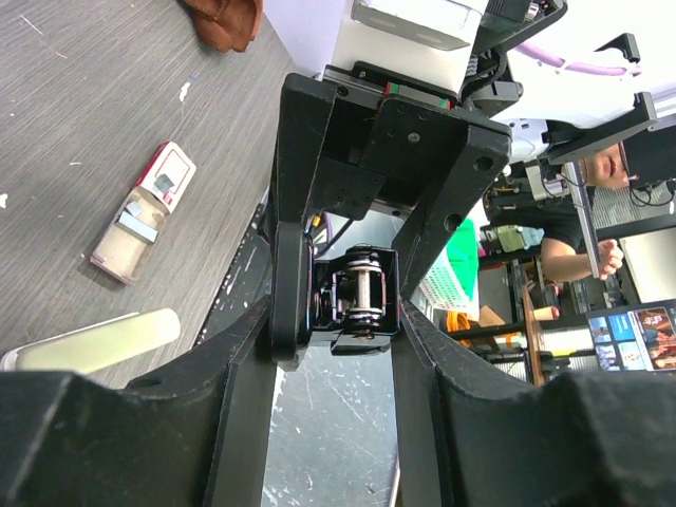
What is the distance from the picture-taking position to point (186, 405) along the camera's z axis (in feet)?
0.184

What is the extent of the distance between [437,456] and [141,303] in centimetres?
34.2

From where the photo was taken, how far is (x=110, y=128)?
0.370 meters

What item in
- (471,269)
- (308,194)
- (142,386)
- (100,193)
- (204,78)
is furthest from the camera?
(471,269)

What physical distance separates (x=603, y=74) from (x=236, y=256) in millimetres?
406

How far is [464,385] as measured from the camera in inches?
2.73

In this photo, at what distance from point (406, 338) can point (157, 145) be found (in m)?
0.385

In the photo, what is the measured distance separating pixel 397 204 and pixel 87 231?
9.92 inches

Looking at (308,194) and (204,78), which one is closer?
(308,194)

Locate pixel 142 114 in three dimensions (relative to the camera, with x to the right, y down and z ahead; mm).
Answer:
(-192, -138, 403)

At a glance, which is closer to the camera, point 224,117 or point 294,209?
point 294,209

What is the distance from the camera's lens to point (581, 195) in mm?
951

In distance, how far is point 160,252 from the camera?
1.269ft

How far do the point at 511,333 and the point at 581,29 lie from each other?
294.2cm

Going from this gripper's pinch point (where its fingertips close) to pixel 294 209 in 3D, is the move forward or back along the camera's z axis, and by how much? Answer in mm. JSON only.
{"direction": "forward", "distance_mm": 49}

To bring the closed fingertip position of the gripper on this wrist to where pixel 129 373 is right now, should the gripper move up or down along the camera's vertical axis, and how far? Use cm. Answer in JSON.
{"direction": "down", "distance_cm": 7.9}

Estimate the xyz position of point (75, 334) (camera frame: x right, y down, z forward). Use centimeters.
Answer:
(-17.1, 5.2, 26.8)

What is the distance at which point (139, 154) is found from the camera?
391 millimetres

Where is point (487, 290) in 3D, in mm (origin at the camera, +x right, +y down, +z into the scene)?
(1540, 369, 4263)

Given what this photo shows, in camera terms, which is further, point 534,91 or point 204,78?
point 204,78

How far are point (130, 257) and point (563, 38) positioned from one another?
2.171 feet

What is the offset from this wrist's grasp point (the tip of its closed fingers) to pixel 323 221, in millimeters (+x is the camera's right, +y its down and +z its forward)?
(-21, -71, 512)

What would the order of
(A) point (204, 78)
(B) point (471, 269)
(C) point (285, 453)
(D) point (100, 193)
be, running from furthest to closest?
1. (B) point (471, 269)
2. (A) point (204, 78)
3. (C) point (285, 453)
4. (D) point (100, 193)

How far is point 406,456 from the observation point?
0.108 m

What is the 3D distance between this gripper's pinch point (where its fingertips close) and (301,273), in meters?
0.049

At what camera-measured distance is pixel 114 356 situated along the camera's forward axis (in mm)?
280

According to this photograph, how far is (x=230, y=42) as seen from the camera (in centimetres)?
50.6
